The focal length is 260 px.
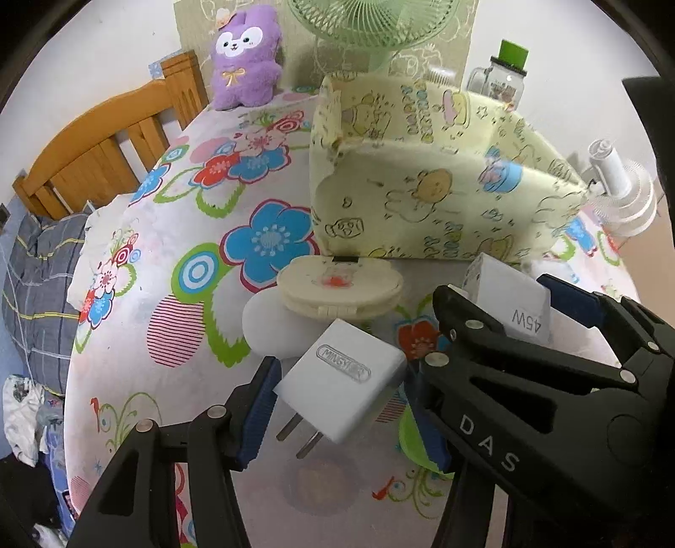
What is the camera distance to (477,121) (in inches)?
7.96

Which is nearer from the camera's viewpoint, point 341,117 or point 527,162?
point 527,162

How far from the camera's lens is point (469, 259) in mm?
187

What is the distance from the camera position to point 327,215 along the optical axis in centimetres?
14.8

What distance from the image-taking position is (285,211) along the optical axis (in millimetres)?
220

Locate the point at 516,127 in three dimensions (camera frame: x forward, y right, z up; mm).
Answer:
(172, 174, 166)

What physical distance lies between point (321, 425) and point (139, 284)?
8.20 inches

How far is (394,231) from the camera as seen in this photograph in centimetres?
16.0

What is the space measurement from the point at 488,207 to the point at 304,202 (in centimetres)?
15.7

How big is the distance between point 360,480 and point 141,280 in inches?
9.35

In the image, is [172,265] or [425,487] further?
[172,265]

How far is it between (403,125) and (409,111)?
17mm

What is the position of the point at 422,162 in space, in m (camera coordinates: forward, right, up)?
(0.109, 0.039, 0.064)

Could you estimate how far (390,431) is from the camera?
0.14 m

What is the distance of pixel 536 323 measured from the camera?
116mm

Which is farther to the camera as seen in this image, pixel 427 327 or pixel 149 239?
pixel 149 239

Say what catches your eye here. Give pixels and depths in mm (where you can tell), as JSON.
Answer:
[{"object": "cream round case", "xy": [337, 287]}, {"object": "purple plush", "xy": [244, 58]}, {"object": "small white plug charger", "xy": [341, 379], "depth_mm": 99}, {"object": "white disc", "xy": [270, 324], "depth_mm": 153}]

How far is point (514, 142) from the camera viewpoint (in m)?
0.18
